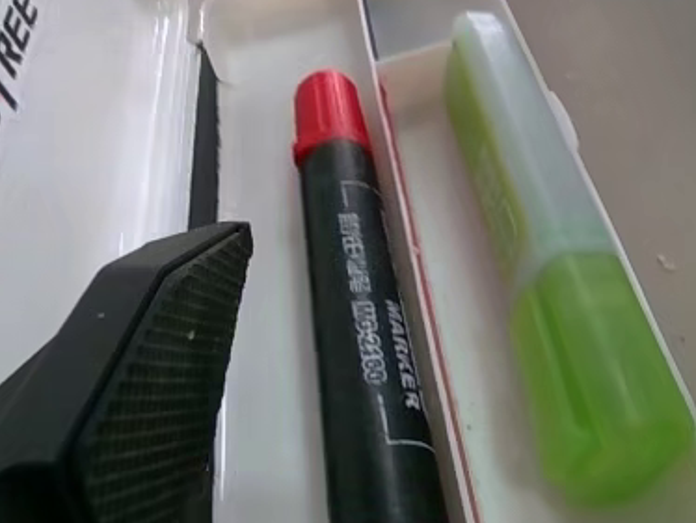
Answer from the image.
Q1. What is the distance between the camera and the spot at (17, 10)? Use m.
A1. roughly 0.152 m

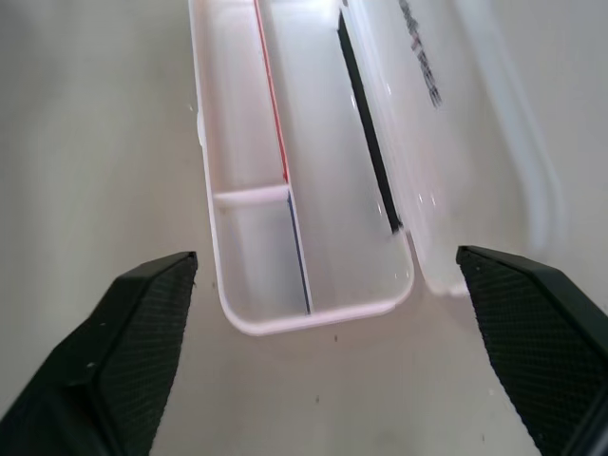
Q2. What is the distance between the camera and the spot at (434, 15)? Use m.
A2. roughly 0.125 m

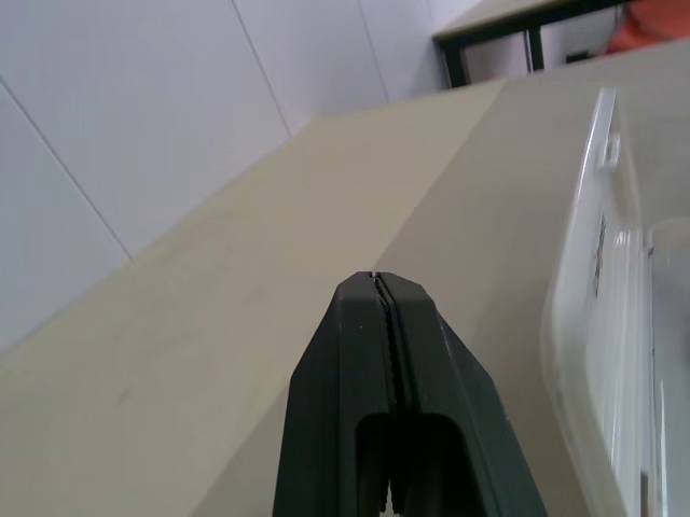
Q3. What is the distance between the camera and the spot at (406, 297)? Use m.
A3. roughly 0.077 m

